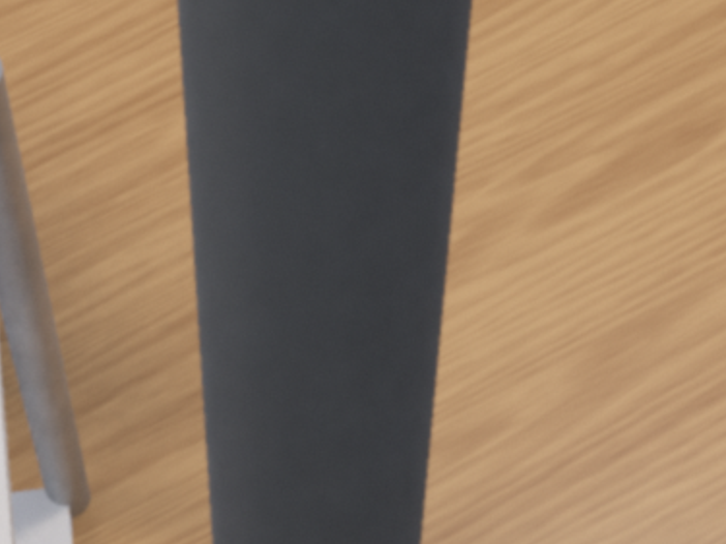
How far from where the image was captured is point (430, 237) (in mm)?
377

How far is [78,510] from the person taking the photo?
80.9 cm

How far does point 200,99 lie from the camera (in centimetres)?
34.9

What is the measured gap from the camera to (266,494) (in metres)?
0.434

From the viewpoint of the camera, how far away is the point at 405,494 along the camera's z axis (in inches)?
17.50

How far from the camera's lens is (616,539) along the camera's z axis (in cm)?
81.3

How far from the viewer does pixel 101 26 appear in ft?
3.020

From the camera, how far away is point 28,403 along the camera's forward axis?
0.738 metres
